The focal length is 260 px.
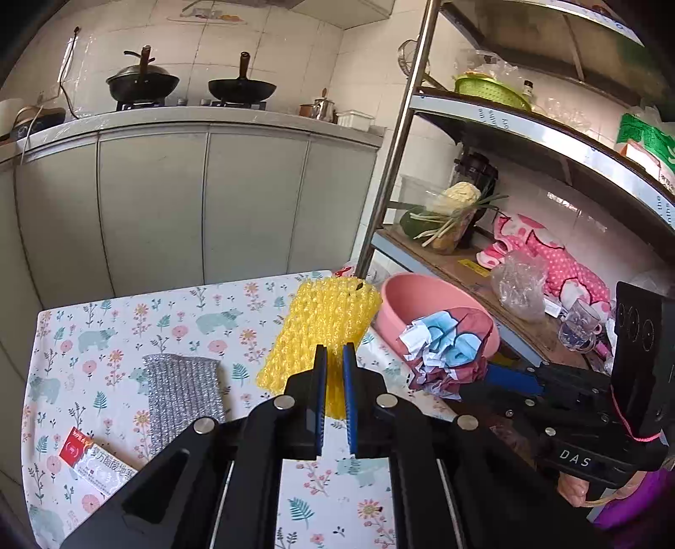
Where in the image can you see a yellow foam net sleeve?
(325, 323)

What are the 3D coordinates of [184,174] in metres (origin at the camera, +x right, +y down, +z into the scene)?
(-0.505, -0.377, 0.708)

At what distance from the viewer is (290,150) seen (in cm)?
88.6

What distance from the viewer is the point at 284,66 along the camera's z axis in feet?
3.515

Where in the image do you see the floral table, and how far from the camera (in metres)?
[127,330], 0.258 metres

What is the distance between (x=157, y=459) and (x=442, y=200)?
63.4 cm

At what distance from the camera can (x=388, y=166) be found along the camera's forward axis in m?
0.615

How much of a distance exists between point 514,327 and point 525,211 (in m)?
0.486

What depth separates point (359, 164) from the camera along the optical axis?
1.107 meters

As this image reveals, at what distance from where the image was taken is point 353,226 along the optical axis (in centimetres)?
130.6

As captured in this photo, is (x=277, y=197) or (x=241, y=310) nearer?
(x=241, y=310)

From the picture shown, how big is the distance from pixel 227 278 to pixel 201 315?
773mm

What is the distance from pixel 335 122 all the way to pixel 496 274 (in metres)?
1.126

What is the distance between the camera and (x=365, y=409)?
0.078 meters

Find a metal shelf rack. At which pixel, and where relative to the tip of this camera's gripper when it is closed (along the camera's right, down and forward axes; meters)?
(527,127), offset (0.365, -0.337, 0.189)

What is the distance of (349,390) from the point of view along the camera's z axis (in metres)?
0.087

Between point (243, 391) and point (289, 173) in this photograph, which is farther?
point (289, 173)

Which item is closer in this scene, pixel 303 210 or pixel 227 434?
pixel 227 434

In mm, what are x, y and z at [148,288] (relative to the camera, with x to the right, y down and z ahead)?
(-731, 4, 825)

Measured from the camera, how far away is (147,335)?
0.265m
